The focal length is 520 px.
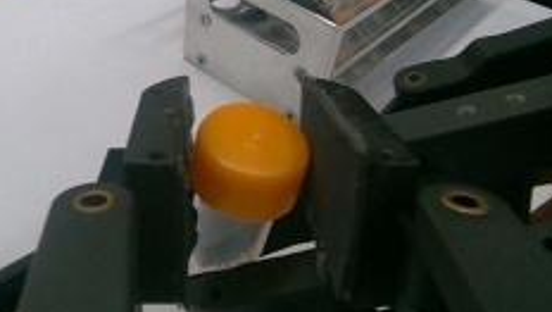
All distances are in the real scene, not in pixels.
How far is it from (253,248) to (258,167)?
0.03 m

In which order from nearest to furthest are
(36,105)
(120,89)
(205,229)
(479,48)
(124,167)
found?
1. (124,167)
2. (205,229)
3. (479,48)
4. (36,105)
5. (120,89)

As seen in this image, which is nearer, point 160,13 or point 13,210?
point 13,210

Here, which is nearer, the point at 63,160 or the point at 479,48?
the point at 479,48

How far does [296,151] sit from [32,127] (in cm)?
21.9

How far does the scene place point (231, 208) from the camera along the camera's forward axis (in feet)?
0.33

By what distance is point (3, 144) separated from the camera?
260 millimetres

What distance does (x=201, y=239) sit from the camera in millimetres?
115

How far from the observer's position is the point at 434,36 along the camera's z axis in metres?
0.39

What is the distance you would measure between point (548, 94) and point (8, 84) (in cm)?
28.1

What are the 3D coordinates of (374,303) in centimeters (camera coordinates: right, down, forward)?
(1.5, 2.3, 8.7)

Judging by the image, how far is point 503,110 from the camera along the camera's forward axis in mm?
122

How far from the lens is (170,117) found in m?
0.09

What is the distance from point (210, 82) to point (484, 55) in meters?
0.21

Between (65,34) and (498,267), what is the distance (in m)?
0.34

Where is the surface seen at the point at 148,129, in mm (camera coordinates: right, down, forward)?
(-21, -4, 84)

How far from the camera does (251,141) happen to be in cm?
10.3

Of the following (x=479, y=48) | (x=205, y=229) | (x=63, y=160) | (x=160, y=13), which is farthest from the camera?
(x=160, y=13)

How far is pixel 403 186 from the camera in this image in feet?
0.26

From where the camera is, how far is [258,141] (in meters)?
0.10

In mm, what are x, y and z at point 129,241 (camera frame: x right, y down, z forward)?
(-18, 11, 63)

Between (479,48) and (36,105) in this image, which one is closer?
(479,48)
